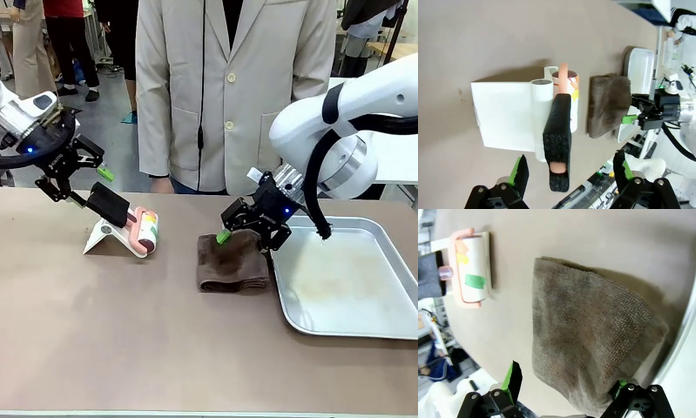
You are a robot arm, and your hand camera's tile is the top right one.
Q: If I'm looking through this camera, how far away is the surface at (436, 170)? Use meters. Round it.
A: about 0.18 m
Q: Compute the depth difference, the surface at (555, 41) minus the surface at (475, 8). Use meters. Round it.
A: about 0.11 m
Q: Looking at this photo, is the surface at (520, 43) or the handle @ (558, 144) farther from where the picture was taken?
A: the surface at (520, 43)
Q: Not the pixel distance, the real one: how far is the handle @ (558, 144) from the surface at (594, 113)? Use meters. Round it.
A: about 0.30 m
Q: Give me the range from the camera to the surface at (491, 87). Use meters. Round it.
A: about 0.19 m
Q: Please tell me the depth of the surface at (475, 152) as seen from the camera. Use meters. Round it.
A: about 0.22 m
